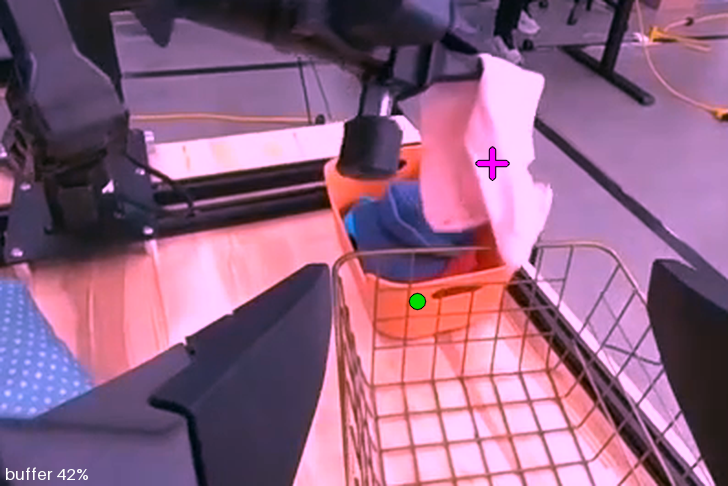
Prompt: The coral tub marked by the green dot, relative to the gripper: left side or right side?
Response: left

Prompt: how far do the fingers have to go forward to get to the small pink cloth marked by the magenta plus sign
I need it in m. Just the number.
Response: 0.273

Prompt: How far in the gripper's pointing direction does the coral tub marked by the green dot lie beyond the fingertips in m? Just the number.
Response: 0.330

